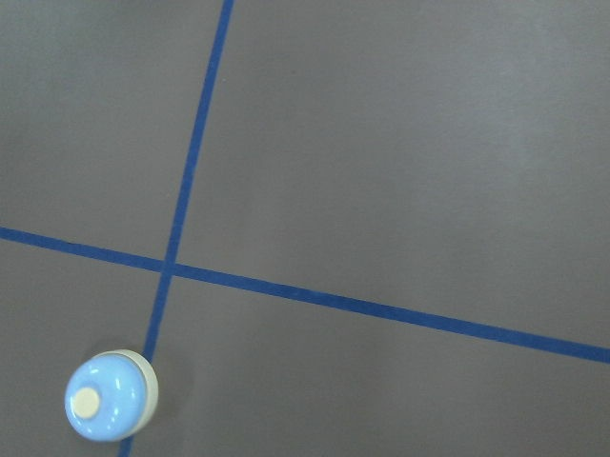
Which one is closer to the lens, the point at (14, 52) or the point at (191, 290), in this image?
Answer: the point at (191, 290)
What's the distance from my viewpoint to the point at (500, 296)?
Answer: 317 mm
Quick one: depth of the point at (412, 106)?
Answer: 353 mm
